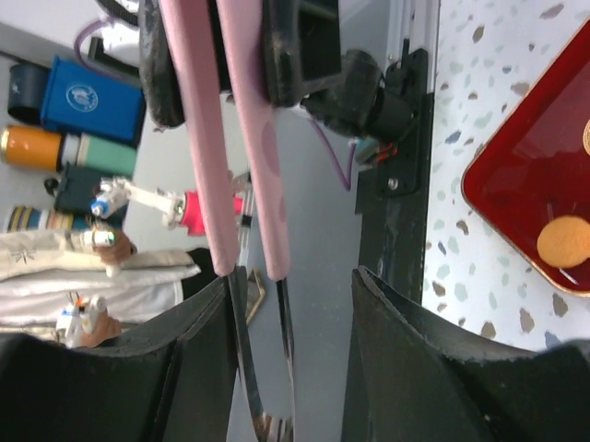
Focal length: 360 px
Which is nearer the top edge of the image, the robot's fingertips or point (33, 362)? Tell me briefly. The robot's fingertips are closer to the top edge than point (33, 362).
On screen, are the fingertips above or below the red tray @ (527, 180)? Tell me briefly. The fingertips appear below the red tray @ (527, 180) in the image.
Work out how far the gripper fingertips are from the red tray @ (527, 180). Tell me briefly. I'd put it at 29.1 centimetres.
